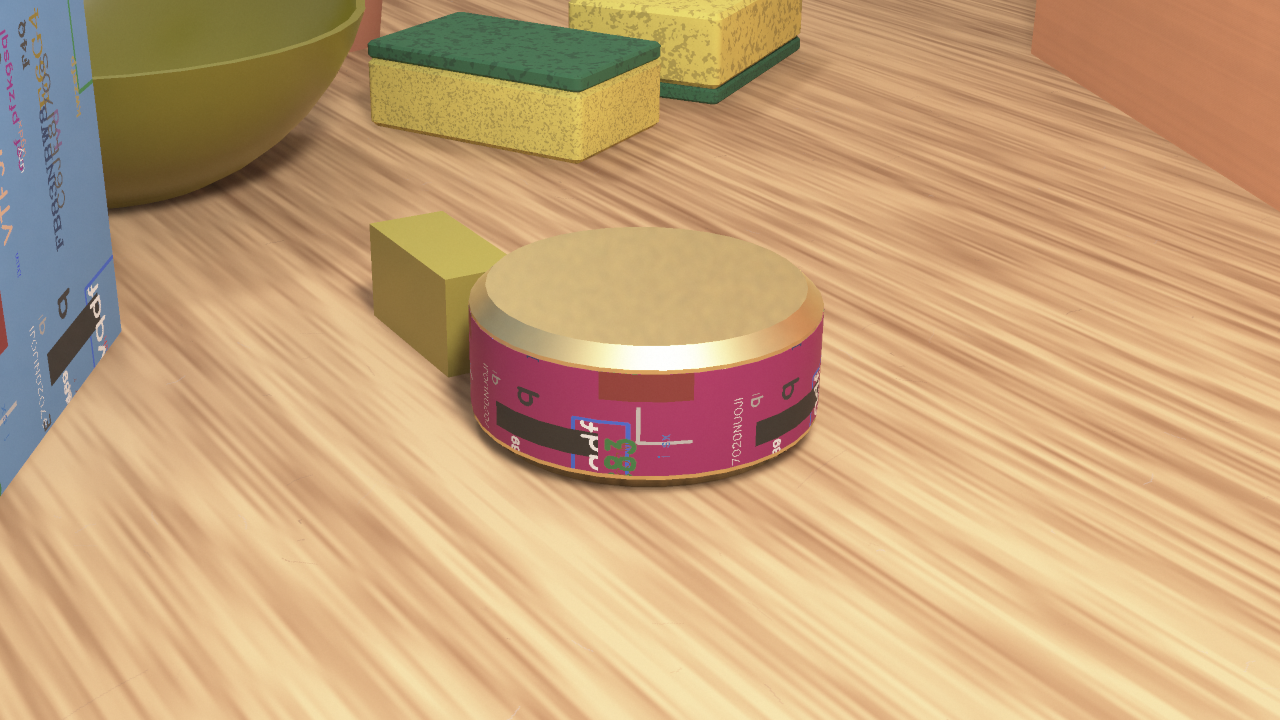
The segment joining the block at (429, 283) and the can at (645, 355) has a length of 8.8 centimeters.
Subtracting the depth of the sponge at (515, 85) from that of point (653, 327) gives -22.2 centimeters.
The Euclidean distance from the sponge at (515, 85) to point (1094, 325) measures 23.0 centimeters.
